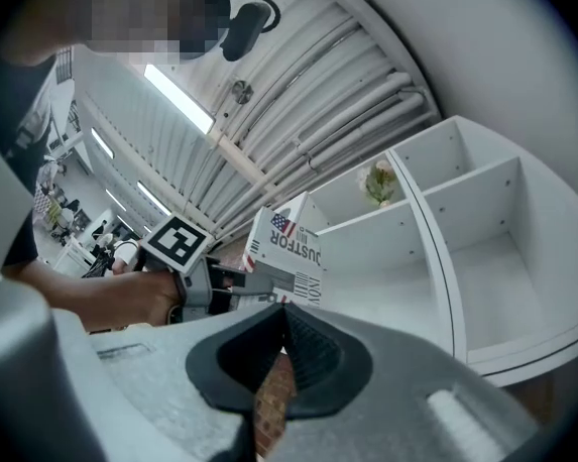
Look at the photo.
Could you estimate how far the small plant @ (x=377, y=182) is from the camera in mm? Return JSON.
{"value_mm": 473}
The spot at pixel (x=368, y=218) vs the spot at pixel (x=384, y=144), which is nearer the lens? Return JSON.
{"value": "spot at pixel (x=368, y=218)"}
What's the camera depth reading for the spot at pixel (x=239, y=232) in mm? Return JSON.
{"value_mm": 2593}
